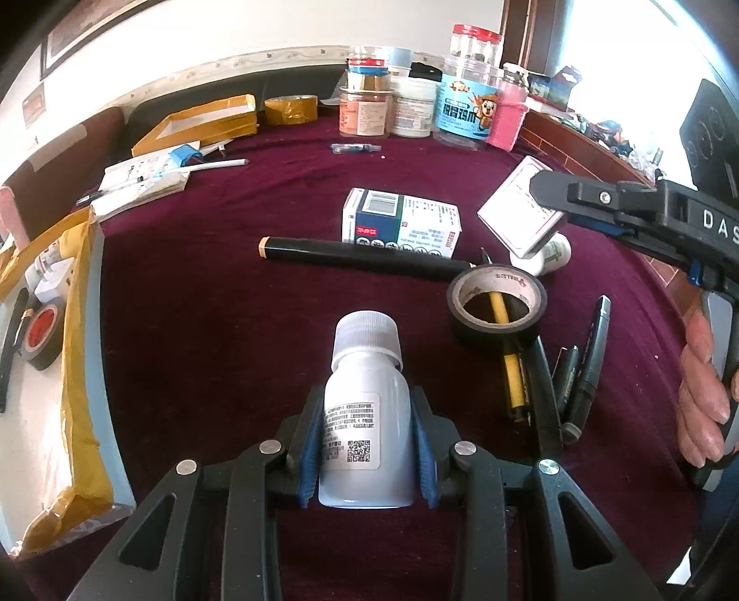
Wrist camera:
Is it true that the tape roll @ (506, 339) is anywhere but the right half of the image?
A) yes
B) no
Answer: B) no
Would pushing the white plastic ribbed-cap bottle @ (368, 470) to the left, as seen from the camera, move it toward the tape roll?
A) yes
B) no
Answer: B) no
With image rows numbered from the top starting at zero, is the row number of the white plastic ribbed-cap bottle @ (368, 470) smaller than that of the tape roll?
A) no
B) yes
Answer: A) no
